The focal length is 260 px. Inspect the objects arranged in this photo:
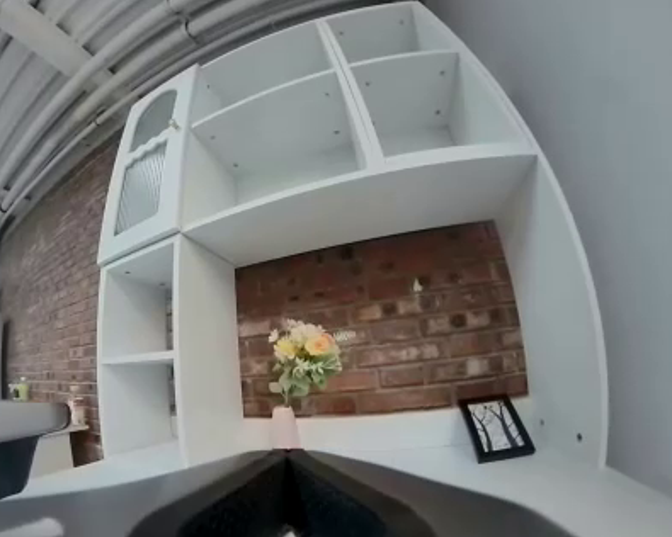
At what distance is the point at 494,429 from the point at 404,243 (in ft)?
1.61

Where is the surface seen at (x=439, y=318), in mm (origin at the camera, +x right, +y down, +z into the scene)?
(266, 120, 639)

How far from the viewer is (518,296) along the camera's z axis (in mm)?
531

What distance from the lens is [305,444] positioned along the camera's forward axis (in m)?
0.50

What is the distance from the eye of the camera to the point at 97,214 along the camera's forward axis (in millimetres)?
1025

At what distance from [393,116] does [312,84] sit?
0.771ft

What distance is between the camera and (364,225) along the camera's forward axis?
0.59 m

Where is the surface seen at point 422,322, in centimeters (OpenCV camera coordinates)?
(22.3, 13.0, 64.3)

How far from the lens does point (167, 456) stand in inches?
15.99

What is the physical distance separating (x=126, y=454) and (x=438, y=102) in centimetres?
118.7

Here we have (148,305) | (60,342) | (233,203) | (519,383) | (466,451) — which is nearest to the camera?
(466,451)

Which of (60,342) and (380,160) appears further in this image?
(60,342)

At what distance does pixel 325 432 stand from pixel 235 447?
0.722ft

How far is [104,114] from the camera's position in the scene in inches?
43.14

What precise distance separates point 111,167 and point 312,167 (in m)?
1.28

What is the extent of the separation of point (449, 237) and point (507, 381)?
40.1cm

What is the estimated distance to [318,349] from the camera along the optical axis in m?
0.44

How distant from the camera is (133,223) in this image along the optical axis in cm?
50.5

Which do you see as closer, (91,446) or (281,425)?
(281,425)

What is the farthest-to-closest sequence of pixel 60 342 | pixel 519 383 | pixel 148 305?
pixel 60 342 > pixel 148 305 > pixel 519 383

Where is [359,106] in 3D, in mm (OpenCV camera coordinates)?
(54, -317, 483)

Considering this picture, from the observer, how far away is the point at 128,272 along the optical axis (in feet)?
1.76
